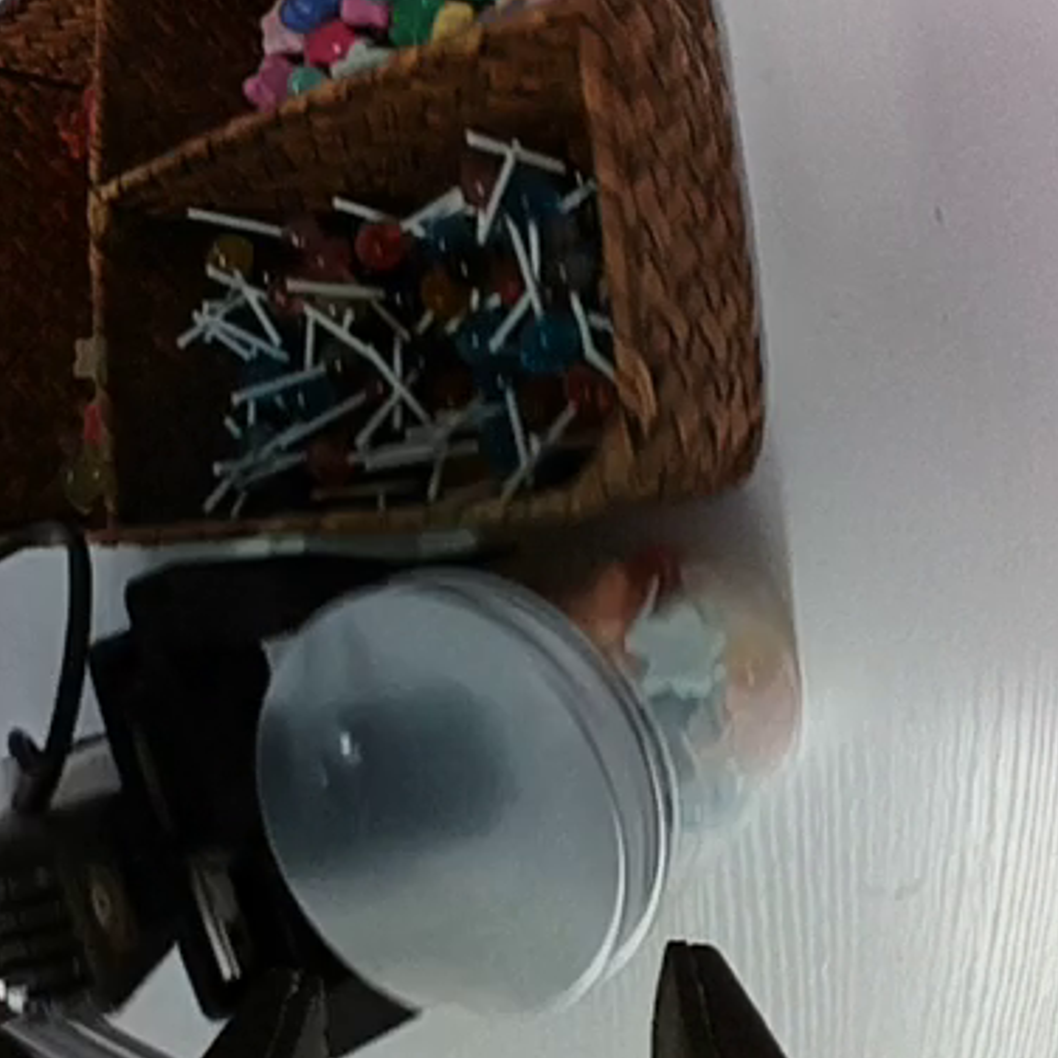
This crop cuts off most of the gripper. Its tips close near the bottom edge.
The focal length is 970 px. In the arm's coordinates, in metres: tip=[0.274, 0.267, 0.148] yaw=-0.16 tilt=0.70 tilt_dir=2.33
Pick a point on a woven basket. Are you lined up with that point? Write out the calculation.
Woven basket: at (35, 341)
Spot straight below the gripper: (819, 698)
Error right in the picture ≈ -0.276 m
Error up in the picture ≈ 0.108 m
Picture right, in the arm's axes = (cos(yaw), sin(yaw)) = (cos(-0.16), sin(-0.16)) = (0.987, -0.159)
Picture up, in the arm's axes = (-sin(yaw), cos(yaw)) = (0.159, 0.987)
Move = error right × picture right + error up × picture up = -0.276 × (0.987, -0.159) + 0.108 × (0.159, 0.987) = (-0.255, 0.150) m
New position = tip + move = (0.274, 0.267) + (-0.255, 0.150) = (0.019, 0.417) m
Distance to move = √((-0.255)² + 0.150²) = 0.296 m
Lined up (within 0.02 m)? 0.296 ≥ 0.02, so no
